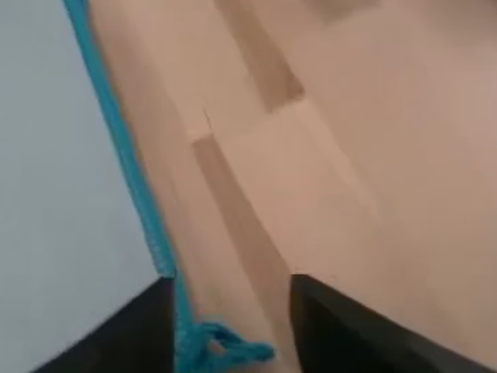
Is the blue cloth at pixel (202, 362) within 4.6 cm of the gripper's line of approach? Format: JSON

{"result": true}

